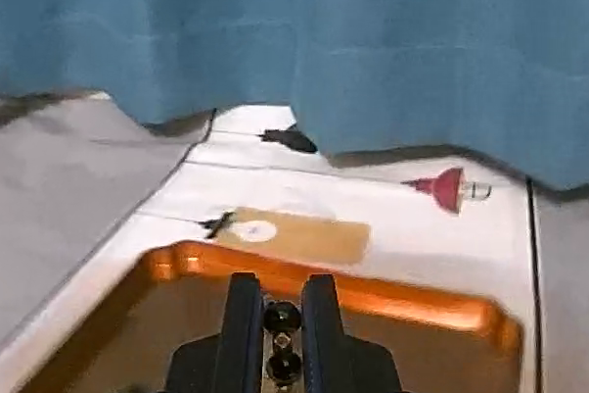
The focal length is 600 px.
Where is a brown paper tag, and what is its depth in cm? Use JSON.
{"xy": [295, 229], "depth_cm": 46.0}
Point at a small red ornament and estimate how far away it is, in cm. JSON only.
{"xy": [447, 190], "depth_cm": 49.7}
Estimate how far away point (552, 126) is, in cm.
42.8
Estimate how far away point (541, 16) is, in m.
0.411
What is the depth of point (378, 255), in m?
0.421
